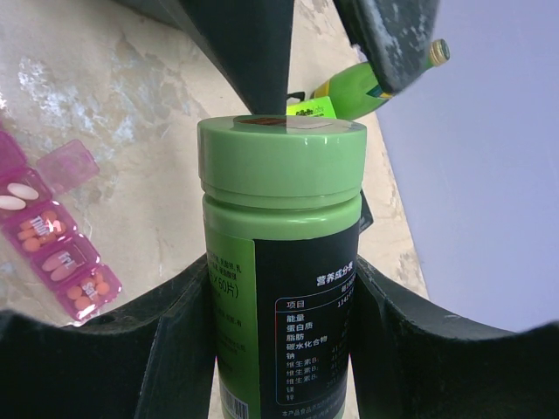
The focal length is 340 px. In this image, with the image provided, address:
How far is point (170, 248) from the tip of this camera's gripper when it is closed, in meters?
0.208

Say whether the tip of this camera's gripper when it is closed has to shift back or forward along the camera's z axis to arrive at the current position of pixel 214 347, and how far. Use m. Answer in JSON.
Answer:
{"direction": "back", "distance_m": 0.025}

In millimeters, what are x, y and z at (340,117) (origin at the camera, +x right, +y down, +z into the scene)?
(75, -136, 480)

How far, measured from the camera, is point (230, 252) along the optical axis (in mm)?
94

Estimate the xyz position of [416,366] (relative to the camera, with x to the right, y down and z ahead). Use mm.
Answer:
(25, 29, 66)

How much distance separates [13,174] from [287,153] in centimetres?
24.7

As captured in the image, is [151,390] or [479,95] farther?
[479,95]

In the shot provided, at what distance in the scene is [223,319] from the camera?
106mm

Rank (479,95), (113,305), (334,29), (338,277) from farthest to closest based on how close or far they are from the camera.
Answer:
(334,29)
(479,95)
(113,305)
(338,277)

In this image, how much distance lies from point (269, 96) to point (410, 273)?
56.4cm

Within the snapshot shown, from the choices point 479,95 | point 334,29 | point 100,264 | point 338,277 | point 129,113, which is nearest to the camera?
point 338,277

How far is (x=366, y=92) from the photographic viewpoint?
17.30 inches

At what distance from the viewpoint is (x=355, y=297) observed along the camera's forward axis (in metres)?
0.116

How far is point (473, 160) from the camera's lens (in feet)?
1.821

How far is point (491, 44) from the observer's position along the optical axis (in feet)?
1.627

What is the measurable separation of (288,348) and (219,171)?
0.054 meters

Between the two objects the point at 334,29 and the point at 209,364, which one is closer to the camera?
the point at 209,364

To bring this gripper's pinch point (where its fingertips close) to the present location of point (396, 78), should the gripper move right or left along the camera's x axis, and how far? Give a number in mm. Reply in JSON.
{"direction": "right", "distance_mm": 27}

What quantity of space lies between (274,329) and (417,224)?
1.990 ft

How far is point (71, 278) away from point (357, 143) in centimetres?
24.5

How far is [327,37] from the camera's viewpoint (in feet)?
1.850

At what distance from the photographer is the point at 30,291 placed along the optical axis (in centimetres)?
24.8

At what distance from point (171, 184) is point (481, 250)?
52.1 centimetres

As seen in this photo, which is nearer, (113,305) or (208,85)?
(113,305)

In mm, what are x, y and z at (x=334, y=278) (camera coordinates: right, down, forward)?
(14, 18, 98)

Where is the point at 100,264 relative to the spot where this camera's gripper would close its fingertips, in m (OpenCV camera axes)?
(-0.142, 0.020, 0.115)

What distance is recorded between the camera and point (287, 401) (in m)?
0.106
